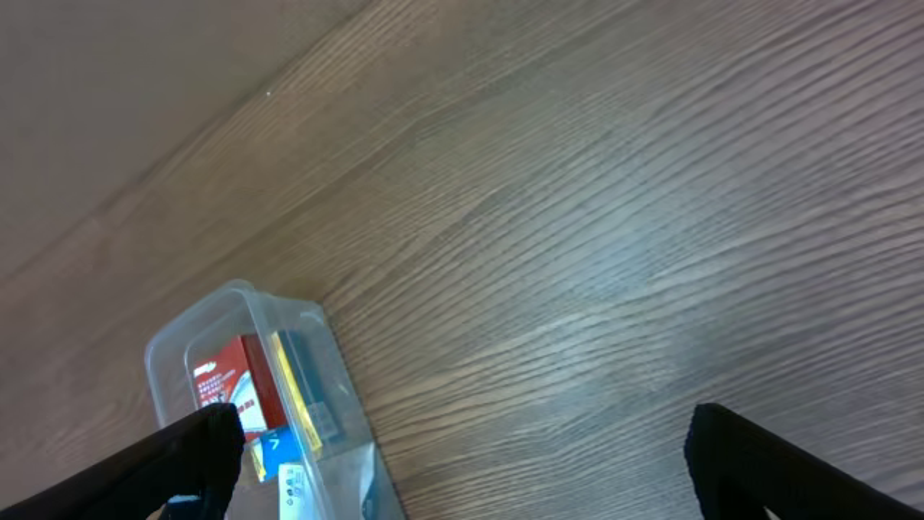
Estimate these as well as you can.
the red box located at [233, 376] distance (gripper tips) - 37.8 centimetres.
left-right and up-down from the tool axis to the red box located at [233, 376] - Left 19.9 centimetres / down 19.3 centimetres.
